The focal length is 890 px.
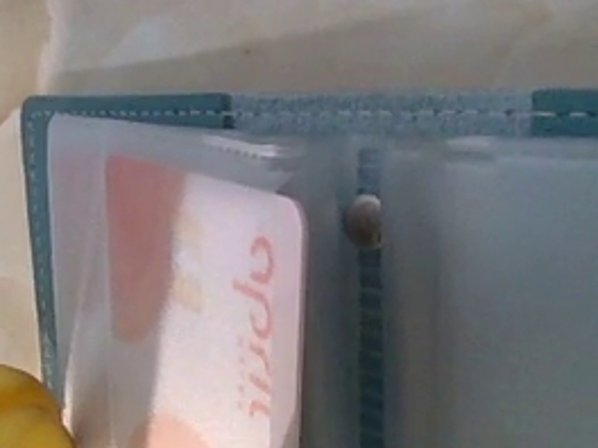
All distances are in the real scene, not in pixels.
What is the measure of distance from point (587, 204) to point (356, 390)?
0.129 ft

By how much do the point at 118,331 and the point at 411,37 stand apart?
59 mm

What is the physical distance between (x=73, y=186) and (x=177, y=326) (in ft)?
0.14

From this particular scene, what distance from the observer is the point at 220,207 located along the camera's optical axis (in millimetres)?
98

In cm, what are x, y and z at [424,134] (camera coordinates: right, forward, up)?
(1.5, 10.6, 1.1)

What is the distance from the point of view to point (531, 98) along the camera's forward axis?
96 mm

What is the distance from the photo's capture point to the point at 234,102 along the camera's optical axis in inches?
5.08

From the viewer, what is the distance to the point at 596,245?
8.6cm

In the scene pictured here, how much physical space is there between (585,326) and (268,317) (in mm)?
31

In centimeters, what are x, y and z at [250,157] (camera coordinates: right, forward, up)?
(-0.5, 9.6, 0.7)

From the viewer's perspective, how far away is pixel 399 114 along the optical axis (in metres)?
0.11

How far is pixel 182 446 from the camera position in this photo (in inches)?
4.44

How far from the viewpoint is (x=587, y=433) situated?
0.09m

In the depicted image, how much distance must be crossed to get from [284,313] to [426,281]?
23 mm

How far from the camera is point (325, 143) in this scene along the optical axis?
0.374 feet

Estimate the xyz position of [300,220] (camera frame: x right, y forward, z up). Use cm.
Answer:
(0.0, 8.6, 0.0)

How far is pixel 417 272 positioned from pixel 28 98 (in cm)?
9.5

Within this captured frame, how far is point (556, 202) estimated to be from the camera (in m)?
0.09
